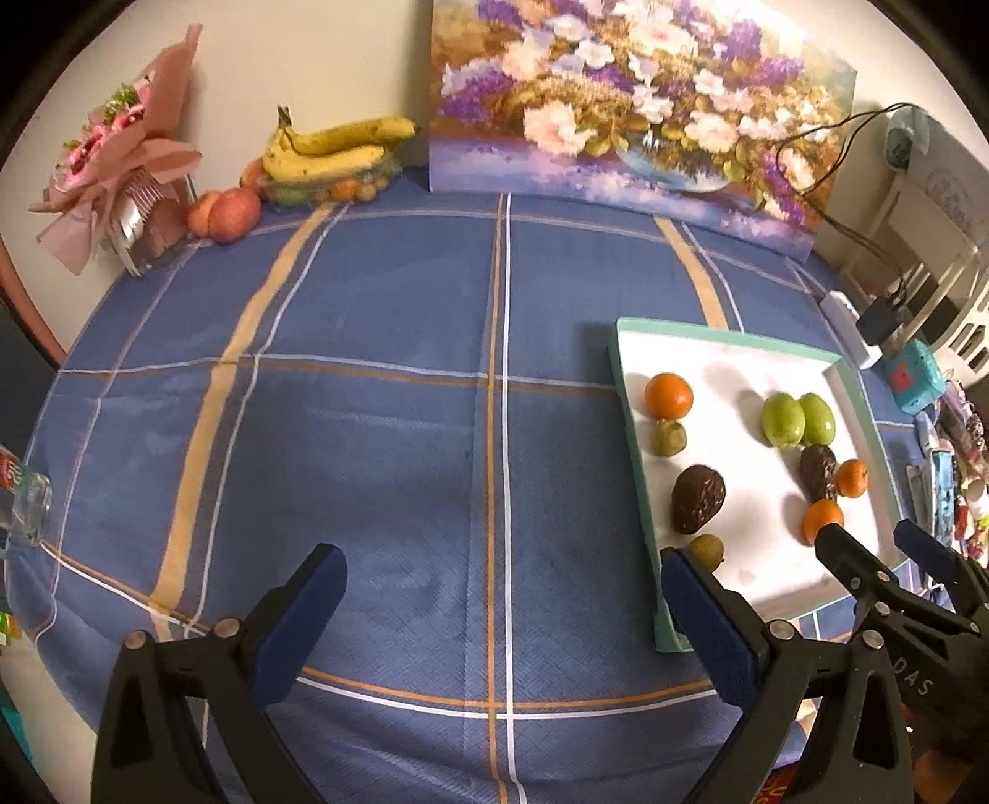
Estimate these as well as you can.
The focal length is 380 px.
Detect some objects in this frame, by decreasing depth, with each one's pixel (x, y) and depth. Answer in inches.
1. orange fruit: [345, 190], 14.3 in
2. glass fruit bowl: [364, 185], 14.2 in
3. yellow banana: [386, 132], 12.7 in
4. yellow banana: [280, 161], 12.4 in
5. red apple: [236, 212], 12.3 in
6. white tray: [730, 375], 11.0 in
7. orange fruit: [668, 396], 9.1 in
8. green fruit: [820, 428], 8.9 in
9. green fruit: [784, 420], 8.9 in
10. green fruit: [669, 439], 8.8 in
11. dark brown dried date: [818, 464], 8.4 in
12. dark brown dried date: [698, 495], 7.8 in

